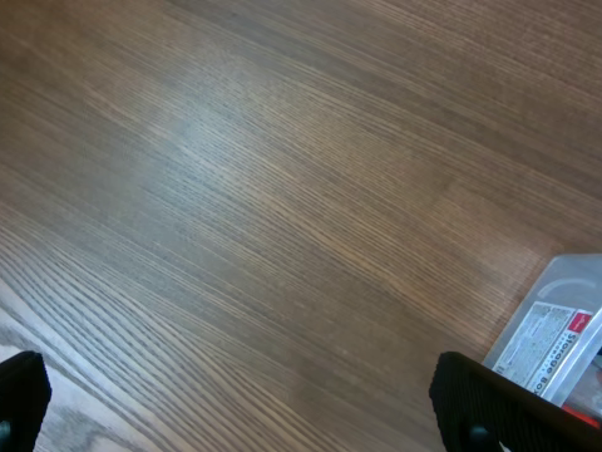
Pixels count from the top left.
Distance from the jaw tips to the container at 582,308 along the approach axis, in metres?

0.116 metres.

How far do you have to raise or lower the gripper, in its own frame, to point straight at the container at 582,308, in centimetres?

Shift 7.0 centimetres down.

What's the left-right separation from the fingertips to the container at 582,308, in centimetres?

My estimate is 19.3 centimetres right.

